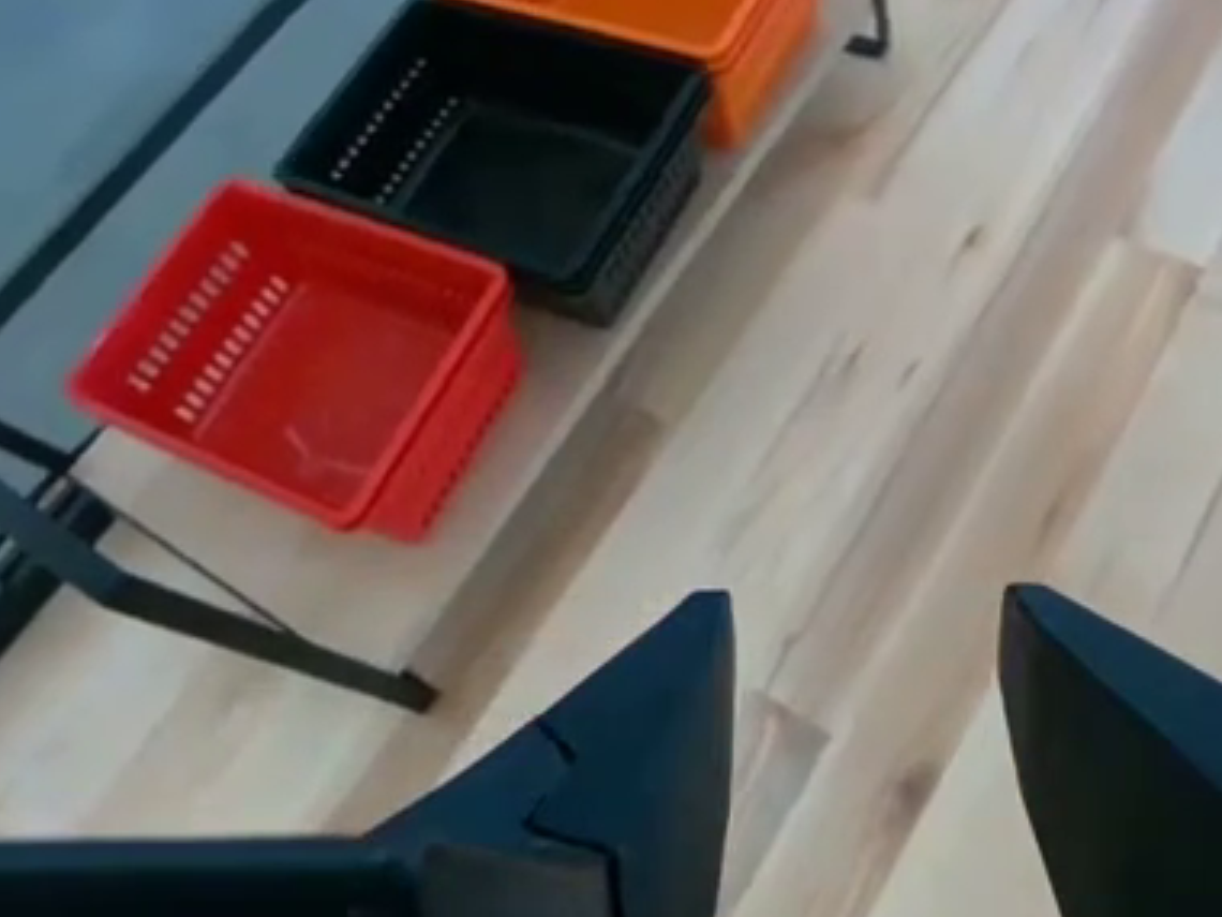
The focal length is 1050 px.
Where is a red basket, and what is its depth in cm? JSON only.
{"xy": [303, 358], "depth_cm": 46.5}
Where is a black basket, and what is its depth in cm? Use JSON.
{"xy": [506, 133], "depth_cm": 49.3}
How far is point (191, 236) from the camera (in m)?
0.437
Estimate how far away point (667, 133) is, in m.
0.416
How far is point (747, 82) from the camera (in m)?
0.455
